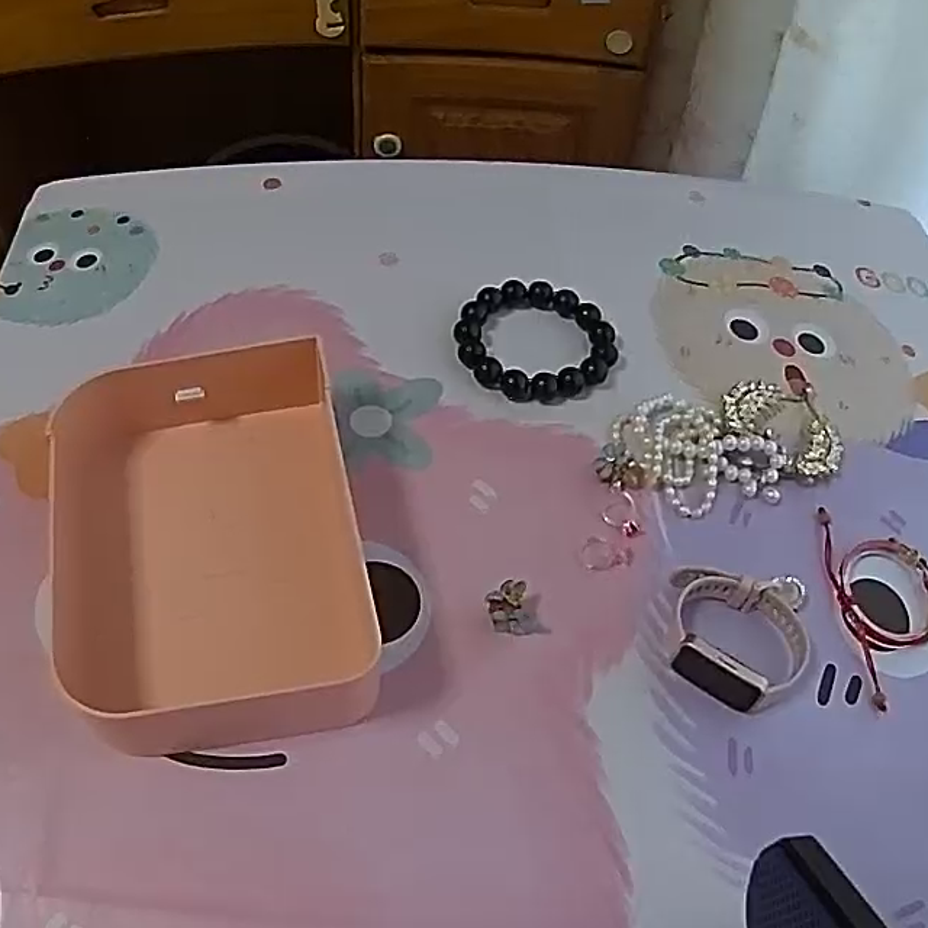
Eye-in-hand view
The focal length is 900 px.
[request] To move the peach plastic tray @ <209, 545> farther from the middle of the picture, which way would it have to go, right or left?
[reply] left
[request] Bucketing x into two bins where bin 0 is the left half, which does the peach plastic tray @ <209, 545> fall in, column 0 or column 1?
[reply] column 0
